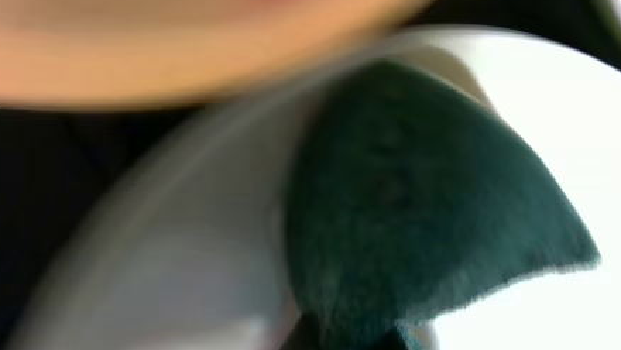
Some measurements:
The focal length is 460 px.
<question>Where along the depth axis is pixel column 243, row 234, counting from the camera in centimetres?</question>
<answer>The depth is 10.4 cm.</answer>
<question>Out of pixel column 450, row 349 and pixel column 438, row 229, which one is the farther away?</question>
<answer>Pixel column 450, row 349 is further away.</answer>
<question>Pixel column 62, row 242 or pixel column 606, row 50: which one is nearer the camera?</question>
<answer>pixel column 62, row 242</answer>
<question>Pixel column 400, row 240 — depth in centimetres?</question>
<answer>9.0 cm.</answer>
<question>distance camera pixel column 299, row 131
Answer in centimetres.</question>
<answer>Around 10.1 cm.</answer>
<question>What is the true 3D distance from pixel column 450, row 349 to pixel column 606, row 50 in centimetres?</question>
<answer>That's roughly 9.1 cm.</answer>
